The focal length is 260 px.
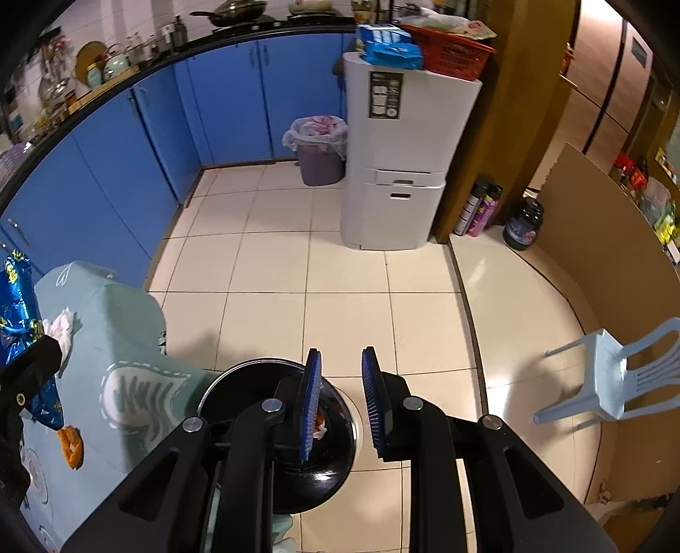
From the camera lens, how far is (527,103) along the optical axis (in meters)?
0.504

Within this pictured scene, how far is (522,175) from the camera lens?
80.9 cm

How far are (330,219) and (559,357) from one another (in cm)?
116.5

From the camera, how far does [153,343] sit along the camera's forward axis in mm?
328

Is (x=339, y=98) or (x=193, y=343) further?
(x=339, y=98)

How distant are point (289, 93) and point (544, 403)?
67.45 inches

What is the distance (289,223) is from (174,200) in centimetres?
64.0

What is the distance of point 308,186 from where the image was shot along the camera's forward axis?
1.247 meters

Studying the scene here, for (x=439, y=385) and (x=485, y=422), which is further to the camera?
(x=439, y=385)

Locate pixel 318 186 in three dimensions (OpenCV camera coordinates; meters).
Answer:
(-0.106, -0.513, 1.244)

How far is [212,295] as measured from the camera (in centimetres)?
91.8

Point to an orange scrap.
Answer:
[70, 445]

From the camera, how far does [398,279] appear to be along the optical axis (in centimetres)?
96.9

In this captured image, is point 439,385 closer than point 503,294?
Yes

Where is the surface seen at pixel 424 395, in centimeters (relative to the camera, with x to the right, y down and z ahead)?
(26.6, 33.6, 74.8)

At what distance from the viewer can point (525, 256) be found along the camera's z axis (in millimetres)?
1001

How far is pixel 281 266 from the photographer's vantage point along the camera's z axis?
3.245 ft

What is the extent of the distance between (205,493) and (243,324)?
86.9 cm
